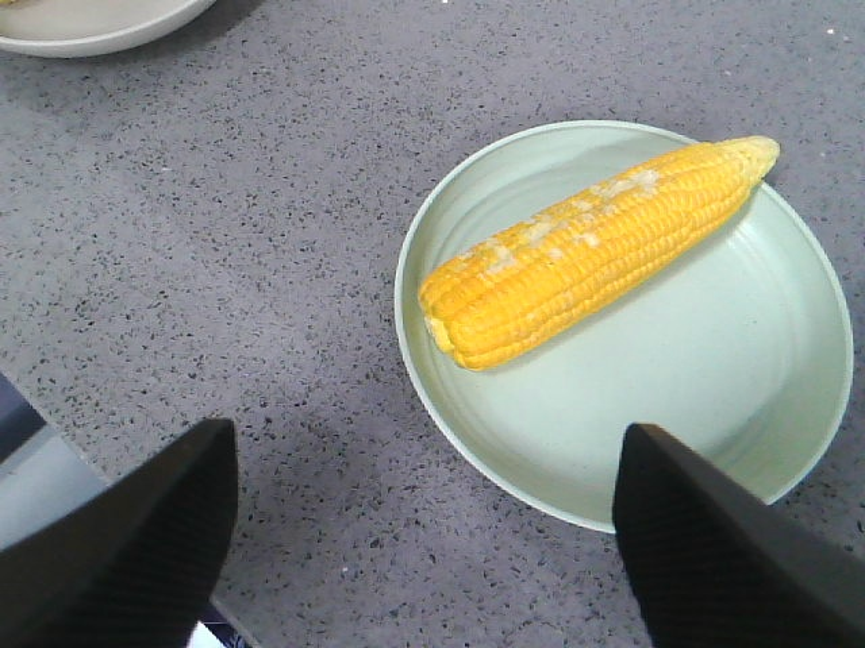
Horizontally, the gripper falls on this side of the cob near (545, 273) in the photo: left
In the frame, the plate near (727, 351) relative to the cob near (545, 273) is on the right.
